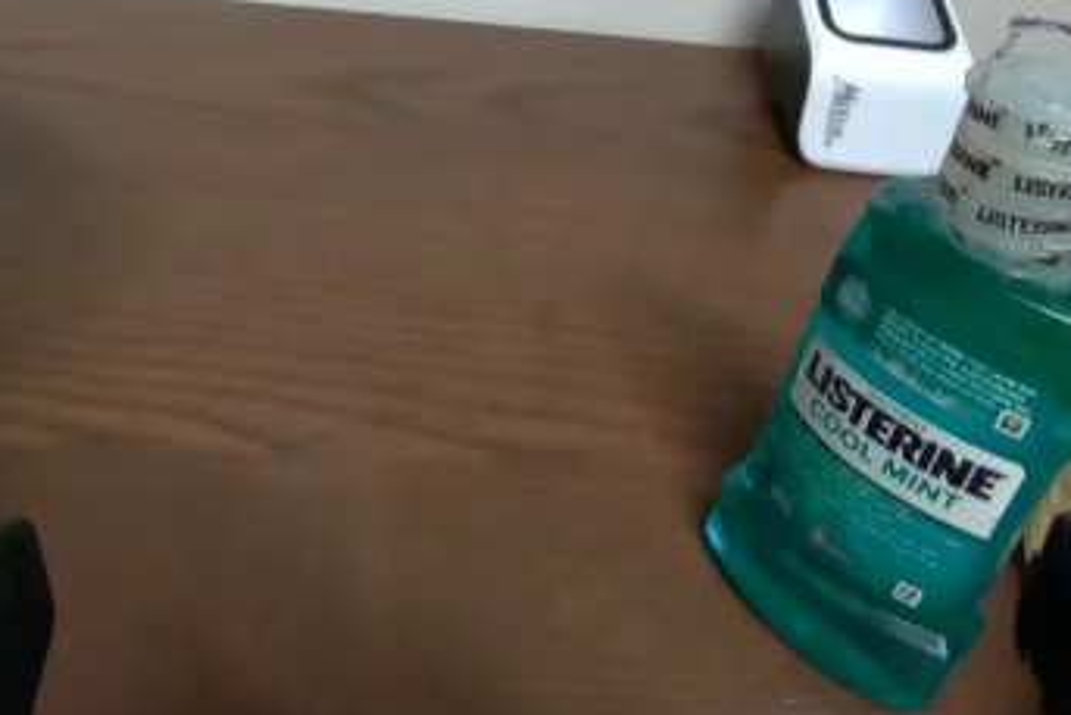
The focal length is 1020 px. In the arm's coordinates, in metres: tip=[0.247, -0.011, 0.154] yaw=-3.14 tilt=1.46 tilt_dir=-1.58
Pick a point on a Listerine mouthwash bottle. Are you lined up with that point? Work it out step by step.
Listerine mouthwash bottle: at (953, 373)
Where the gripper would land, going straight down: below the image
Gap right in the image: about 0.102 m
Gap up in the image: about 0.106 m
Image right, in the arm's axes = (cos(yaw), sin(yaw)) = (cos(-3.14), sin(-3.14)) = (-1.000, -0.002)
Image up, in the arm's axes = (-sin(yaw), cos(yaw)) = (0.002, -1.000)
Move = gap right * image right + gap up * image up = 0.102 * (-1.000, -0.002) + 0.106 * (0.002, -1.000) = (-0.102, -0.106) m
Target = tip + move = (0.247, -0.011) + (-0.102, -0.106) = (0.145, -0.117) m
Length of the move = sqrt((-0.102)^2 + (-0.106)^2) = 0.147 m
Lined up (within 0.02 m)? 0.147 >= 0.02, so no
